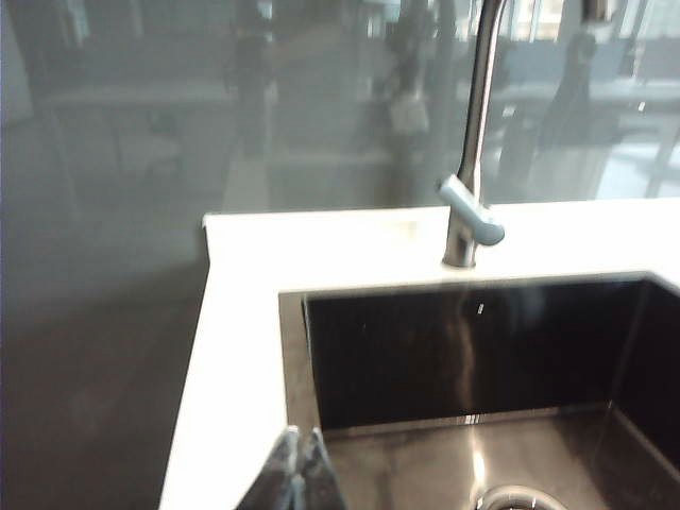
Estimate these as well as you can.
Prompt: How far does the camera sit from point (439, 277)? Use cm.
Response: 60.4

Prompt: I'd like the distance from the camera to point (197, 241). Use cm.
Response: 65.8

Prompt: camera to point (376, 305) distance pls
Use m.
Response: 0.566

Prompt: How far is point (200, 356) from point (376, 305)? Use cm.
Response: 21.3

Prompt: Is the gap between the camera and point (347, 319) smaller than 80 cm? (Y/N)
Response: Y

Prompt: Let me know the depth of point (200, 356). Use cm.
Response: 44.0

